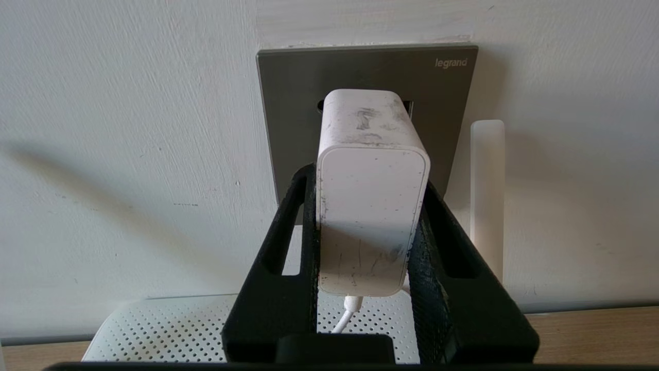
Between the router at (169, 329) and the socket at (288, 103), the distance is 16.8 centimetres.
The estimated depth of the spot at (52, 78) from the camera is 14.5 centimetres.
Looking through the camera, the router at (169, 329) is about 21.4 centimetres away.
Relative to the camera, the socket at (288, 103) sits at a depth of 14.4 centimetres.
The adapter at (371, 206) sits 9.6 centimetres from the camera.
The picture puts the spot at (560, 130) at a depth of 16.7 centimetres.
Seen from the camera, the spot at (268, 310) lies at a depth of 7.1 centimetres.
